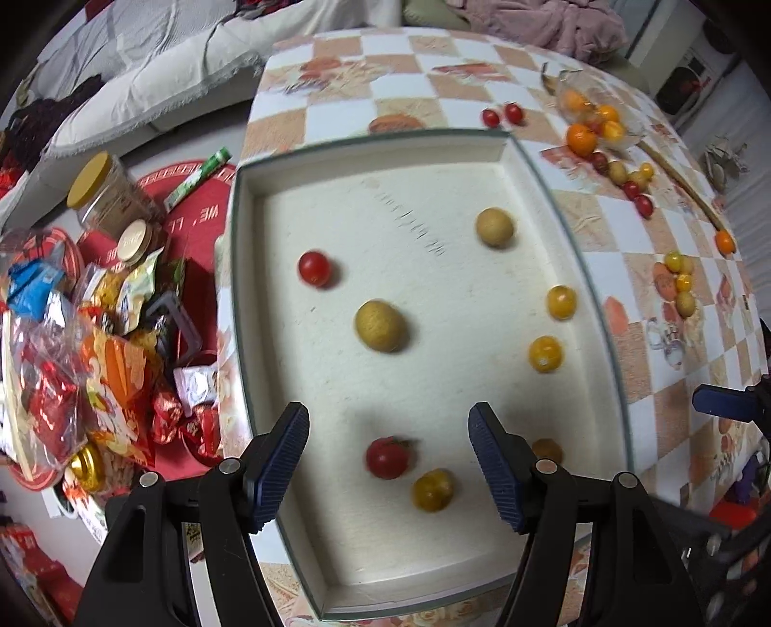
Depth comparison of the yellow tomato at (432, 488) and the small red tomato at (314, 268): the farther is the small red tomato.
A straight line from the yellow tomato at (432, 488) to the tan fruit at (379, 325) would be 9 cm long.
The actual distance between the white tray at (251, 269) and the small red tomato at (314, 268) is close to 5 cm.
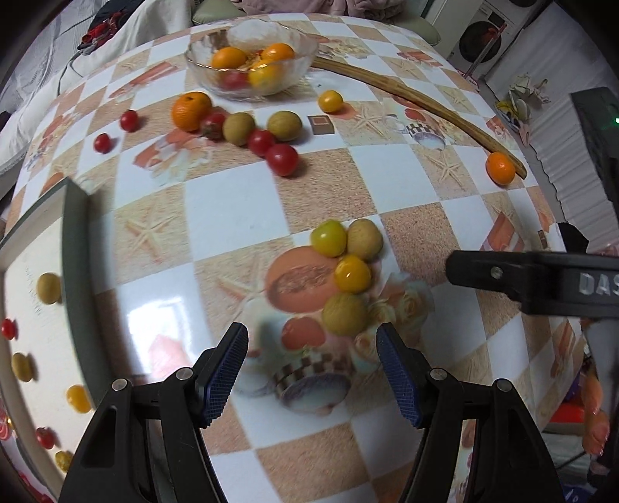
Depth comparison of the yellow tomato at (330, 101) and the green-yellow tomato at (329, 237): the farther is the yellow tomato.
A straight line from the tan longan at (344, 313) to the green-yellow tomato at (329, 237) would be 4 cm long.
